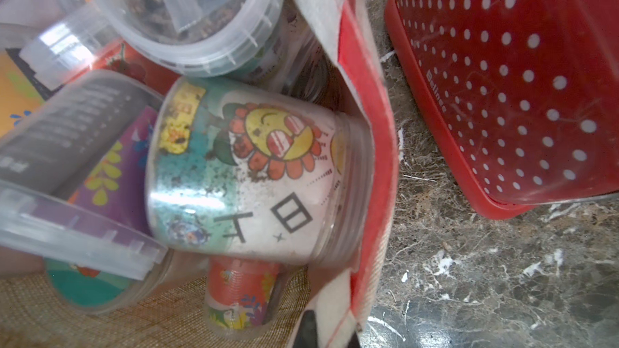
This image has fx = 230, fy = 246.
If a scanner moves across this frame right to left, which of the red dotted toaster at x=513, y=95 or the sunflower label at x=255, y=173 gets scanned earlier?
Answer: the red dotted toaster
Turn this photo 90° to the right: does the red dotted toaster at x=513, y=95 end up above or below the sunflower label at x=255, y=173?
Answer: below
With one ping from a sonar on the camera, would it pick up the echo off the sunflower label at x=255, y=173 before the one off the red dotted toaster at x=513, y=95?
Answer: yes
